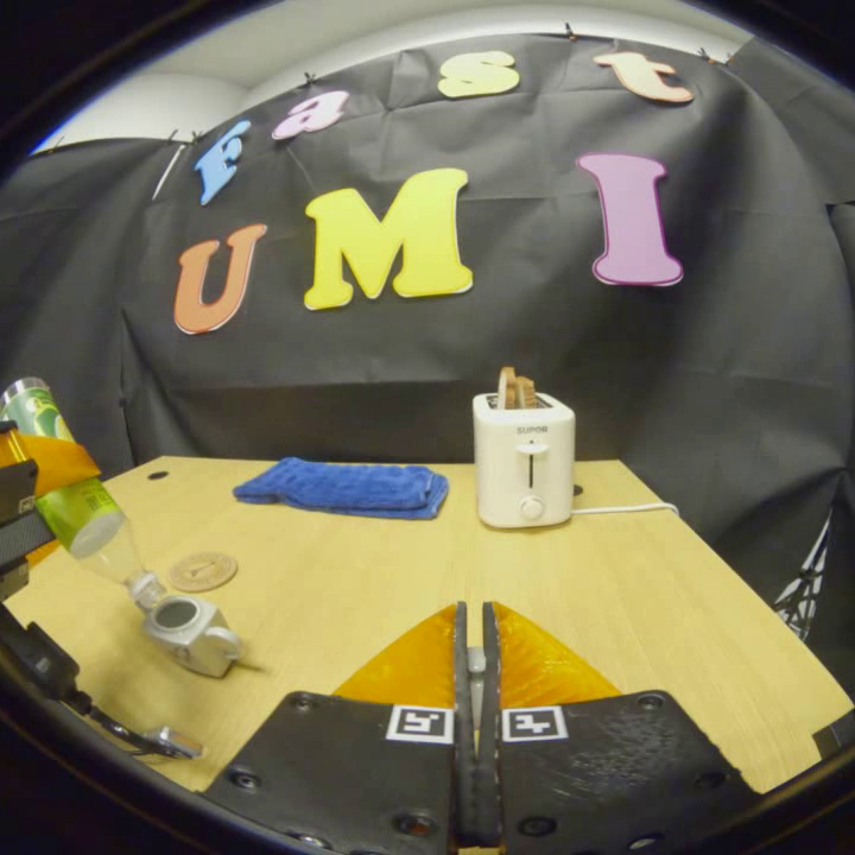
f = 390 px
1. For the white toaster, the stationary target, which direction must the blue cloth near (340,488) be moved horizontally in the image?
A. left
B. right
B.
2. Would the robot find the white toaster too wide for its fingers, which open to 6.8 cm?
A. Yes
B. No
A.
